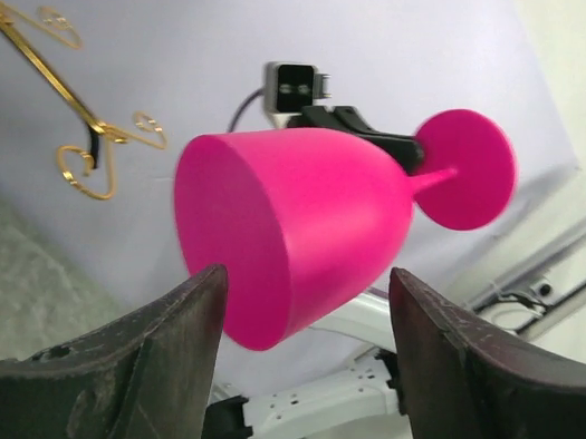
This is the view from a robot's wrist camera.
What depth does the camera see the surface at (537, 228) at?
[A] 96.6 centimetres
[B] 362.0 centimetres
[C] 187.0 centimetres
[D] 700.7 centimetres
[A] 96.6 centimetres
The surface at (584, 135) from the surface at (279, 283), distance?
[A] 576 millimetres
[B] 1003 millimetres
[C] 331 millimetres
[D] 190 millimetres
[B] 1003 millimetres
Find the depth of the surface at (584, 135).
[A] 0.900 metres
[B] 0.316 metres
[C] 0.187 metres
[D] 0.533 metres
[A] 0.900 metres
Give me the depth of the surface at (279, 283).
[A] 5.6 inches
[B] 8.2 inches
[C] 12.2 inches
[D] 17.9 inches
[A] 5.6 inches
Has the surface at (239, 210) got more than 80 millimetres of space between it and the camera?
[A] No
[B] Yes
[B] Yes
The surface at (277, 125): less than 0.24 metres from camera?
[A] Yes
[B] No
[B] No
